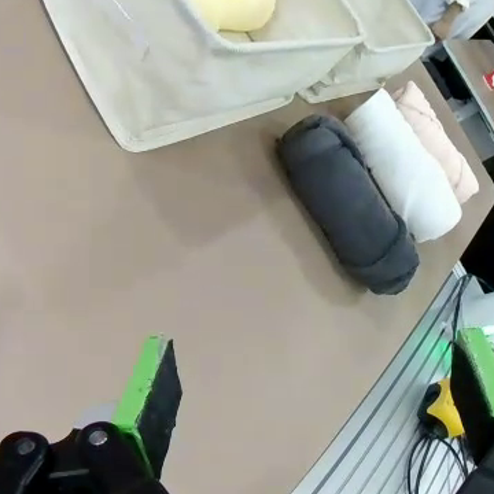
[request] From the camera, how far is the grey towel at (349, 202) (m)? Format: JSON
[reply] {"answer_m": 0.510}
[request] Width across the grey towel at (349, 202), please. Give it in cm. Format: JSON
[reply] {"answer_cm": 8.1}
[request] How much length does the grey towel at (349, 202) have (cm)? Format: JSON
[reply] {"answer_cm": 20.7}
